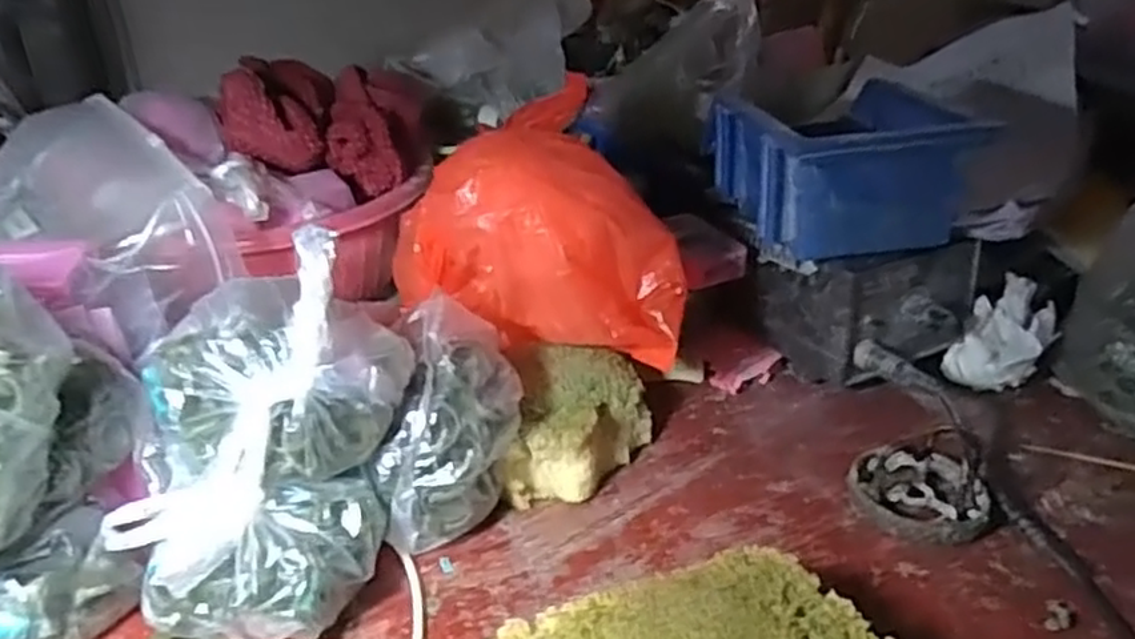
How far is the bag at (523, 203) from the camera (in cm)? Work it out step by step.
Edges: (570, 72), (570, 344)
Actual size ≈ 16.1 cm
Apparent size = 344 - 72 = 272 px
Focal length ≈ 850 px
Depth = focal length × actual size / apparent size = 850 × 16.1 / 272 = 50.3 cm
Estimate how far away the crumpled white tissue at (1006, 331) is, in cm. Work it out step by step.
Edges: (1035, 282), (972, 389)
Actual size ≈ 8.1 cm
Apparent size = √((1035 - 972)² + (389 - 282)²) = 124 px
Depth = focal length × actual size / apparent size = 850 × 8.1 / 124 = 55.5 cm
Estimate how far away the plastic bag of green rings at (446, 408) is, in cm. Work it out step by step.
Edges: (457, 302), (413, 554)
Actual size ≈ 13.3 cm
Apparent size = √((457 - 413)² + (554 - 302)²) = 256 px
Depth = focal length × actual size / apparent size = 850 × 13.3 / 256 = 44.2 cm
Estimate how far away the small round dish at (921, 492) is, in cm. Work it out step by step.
Edges: (847, 484), (987, 484)
Actual size ≈ 7.5 cm
Apparent size = 987 - 847 = 140 px
Depth = focal length × actual size / apparent size = 850 × 7.5 / 140 = 45.5 cm
